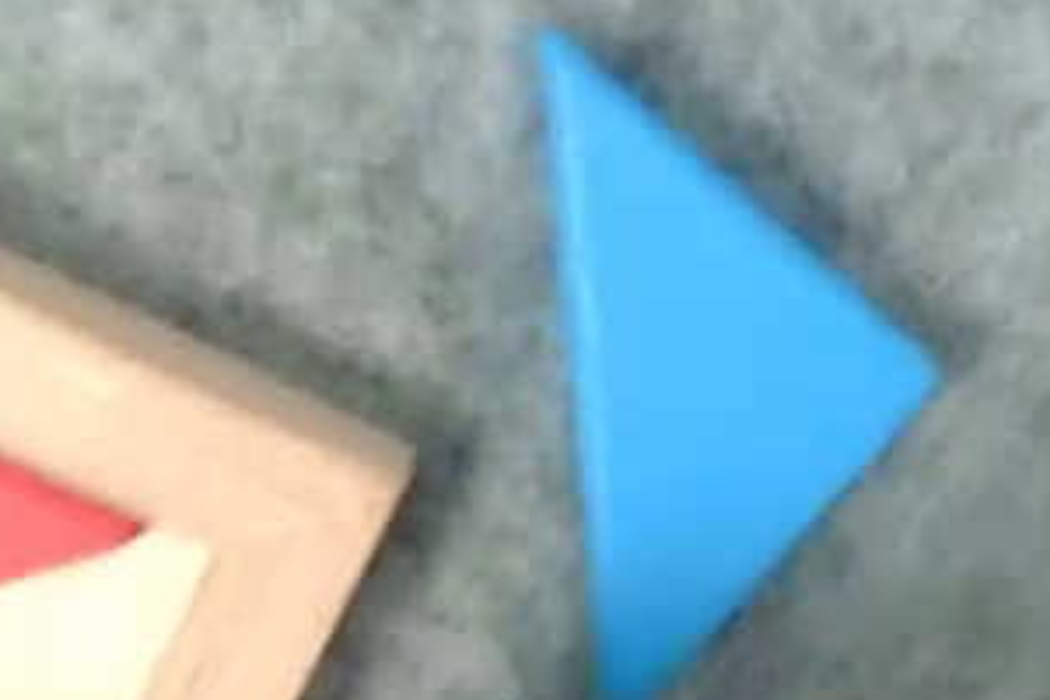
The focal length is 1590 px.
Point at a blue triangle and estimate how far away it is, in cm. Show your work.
Pixel: (712, 365)
Edge pixels: (572, 382), (924, 351)
Apparent size = sqrt((924 - 572)^2 + (382 - 351)^2) = 353 px
Physical size ≈ 2.4 cm
Distance from the camera = focal length * physical size / apparent size = 1590 * 2.4 / 353 = 10.8 cm
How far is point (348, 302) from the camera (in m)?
0.111
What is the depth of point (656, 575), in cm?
11.1
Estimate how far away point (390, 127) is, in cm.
10.7
